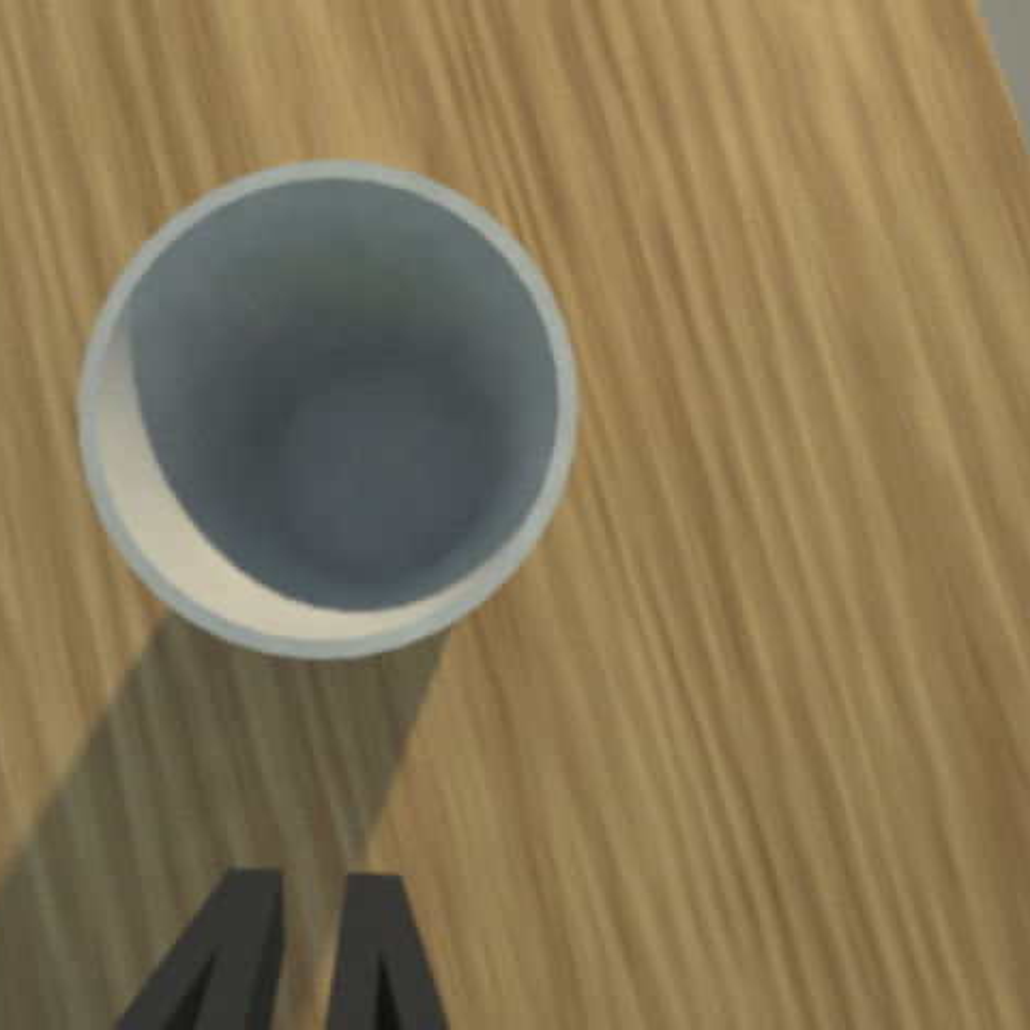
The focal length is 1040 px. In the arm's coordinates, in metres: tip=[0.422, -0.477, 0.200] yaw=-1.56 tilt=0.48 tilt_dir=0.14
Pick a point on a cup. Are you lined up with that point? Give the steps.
Cup: at (327, 408)
Going straight down, the gripper lands at: (438, 713)
Gap right in the picture: about -0.029 m
Gap up in the picture: about 0.072 m
Picture right, in the arm's axes = (cos(yaw), sin(yaw)) = (cos(-1.56), sin(-1.56)) = (0.011, -1.000)
Picture up, in the arm's axes = (-sin(yaw), cos(yaw)) = (1.000, 0.011)
Move = gap right * picture right + gap up * picture up = -0.029 * (0.011, -1.000) + 0.072 * (1.000, 0.011) = (0.072, 0.030) m
New position = tip + move = (0.422, -0.477) + (0.072, 0.030) = (0.494, -0.447) m
Length of the move = sqrt(0.072^2 + 0.030^2) = 0.078 m
Lined up (within 0.02 m)? 0.078 >= 0.02, so no
